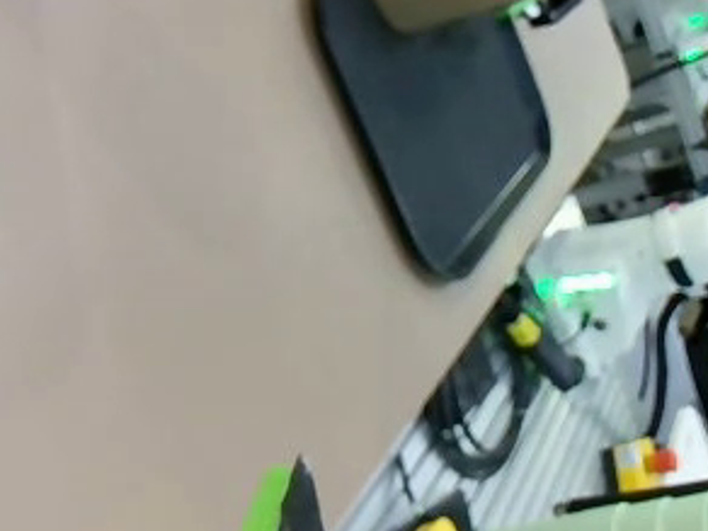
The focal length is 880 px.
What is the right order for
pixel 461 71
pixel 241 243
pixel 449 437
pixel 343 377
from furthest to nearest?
pixel 449 437, pixel 461 71, pixel 343 377, pixel 241 243

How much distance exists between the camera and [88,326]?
0.400 meters

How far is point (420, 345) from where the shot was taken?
0.628m

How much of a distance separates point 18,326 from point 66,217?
60 mm

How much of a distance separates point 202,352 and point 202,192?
0.087 metres

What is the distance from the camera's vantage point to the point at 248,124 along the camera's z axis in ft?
1.715

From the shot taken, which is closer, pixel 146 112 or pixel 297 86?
pixel 146 112

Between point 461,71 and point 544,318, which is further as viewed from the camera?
point 544,318

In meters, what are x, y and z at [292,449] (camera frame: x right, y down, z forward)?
(-0.037, 0.105, 0.497)

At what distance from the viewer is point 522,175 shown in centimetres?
82.1

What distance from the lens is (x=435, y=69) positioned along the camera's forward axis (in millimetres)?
726

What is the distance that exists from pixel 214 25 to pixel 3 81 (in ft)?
0.534

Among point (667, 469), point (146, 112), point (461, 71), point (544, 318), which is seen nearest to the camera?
point (146, 112)

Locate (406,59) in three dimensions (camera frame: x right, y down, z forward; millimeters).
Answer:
(40, -163, 686)

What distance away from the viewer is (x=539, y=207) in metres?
0.849

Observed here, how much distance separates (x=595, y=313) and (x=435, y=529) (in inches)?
18.99

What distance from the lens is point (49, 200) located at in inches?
15.52

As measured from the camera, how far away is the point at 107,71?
17.15 inches

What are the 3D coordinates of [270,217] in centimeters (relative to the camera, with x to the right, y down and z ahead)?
(-5.0, -2.8, 52.4)

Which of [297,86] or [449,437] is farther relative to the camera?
[449,437]

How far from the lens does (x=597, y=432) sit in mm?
1228

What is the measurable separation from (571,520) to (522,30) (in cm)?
51.6

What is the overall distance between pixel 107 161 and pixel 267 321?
133 mm
